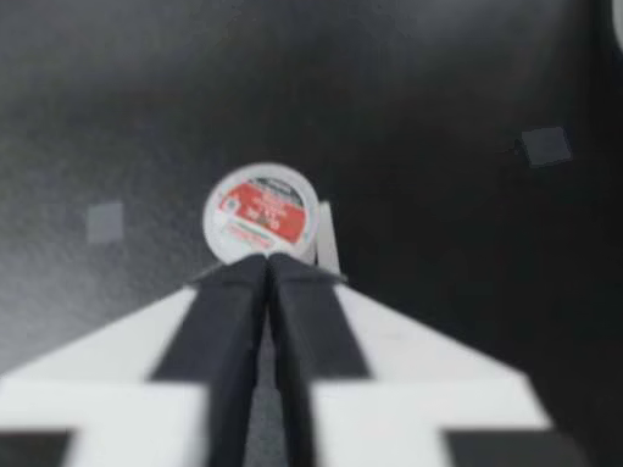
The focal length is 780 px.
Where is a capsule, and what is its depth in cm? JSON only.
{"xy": [261, 211], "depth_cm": 33.2}
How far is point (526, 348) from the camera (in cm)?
32.9
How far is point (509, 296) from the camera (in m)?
0.339
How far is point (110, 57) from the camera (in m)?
0.427
